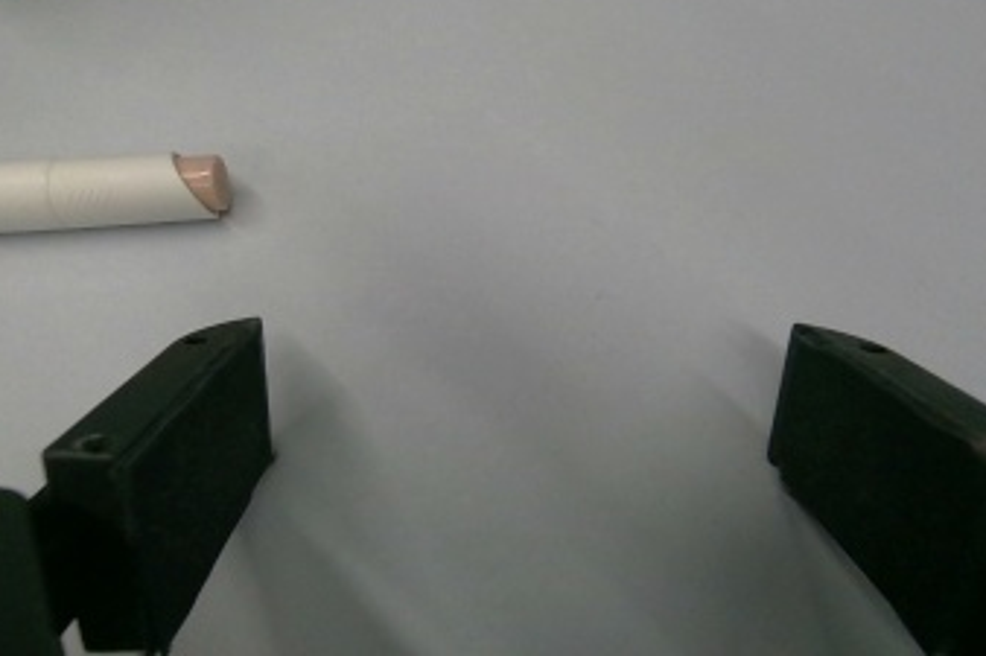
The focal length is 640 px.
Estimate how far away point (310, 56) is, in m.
0.142
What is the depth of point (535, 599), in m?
0.091
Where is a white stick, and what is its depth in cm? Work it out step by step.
Location: (48, 196)
Edge pixels: (31, 165), (35, 229)
Size in pixels = √((35 - 31)² + (229 - 165)²) = 64 px
Physical size ≈ 1.1 cm
Distance from the camera = focal length × physical size / size in pixels = 640 × 1.1 / 64 = 11.0 cm
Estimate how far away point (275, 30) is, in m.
0.146
